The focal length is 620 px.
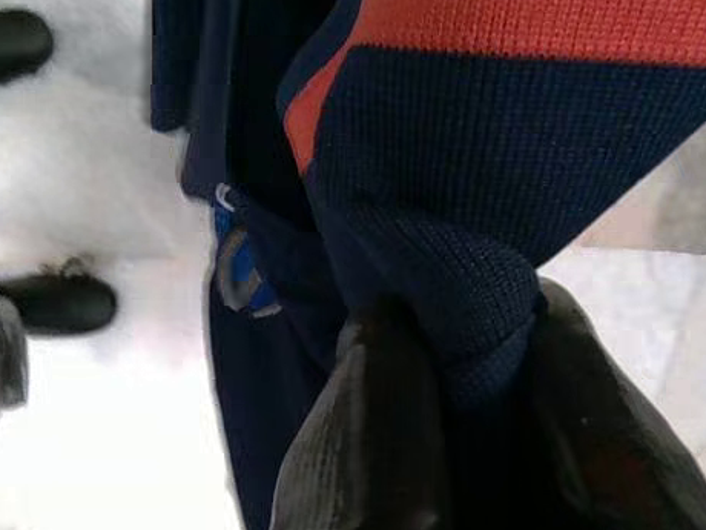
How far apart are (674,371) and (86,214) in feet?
2.64

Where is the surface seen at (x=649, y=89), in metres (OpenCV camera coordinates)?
(0.034, -0.020, 0.072)

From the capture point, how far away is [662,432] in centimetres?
6.1

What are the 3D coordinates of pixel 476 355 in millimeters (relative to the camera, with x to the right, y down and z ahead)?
(14, 10, 68)

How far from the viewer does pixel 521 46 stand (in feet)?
0.24

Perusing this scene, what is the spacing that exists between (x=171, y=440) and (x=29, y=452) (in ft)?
0.51

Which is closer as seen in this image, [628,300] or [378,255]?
[378,255]

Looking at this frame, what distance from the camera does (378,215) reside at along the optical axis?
80mm

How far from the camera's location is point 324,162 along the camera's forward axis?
0.286 ft

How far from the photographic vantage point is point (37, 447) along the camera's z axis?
68.6cm

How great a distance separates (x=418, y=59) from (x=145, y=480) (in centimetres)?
74.3

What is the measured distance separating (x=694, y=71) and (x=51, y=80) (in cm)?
73.3

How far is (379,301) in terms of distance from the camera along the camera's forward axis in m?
0.08

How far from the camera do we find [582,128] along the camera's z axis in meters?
0.07

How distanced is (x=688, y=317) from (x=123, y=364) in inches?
30.01

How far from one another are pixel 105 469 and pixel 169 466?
2.87 inches

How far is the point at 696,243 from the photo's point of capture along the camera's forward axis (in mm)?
876

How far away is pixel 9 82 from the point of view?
668mm

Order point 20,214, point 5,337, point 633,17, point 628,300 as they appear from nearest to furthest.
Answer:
1. point 633,17
2. point 5,337
3. point 20,214
4. point 628,300

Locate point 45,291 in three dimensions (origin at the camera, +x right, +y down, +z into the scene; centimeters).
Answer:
(-32.2, 2.8, 64.0)

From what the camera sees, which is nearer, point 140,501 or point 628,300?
point 140,501

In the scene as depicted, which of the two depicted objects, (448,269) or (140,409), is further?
(140,409)

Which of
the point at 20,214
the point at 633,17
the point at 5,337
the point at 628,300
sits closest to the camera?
the point at 633,17
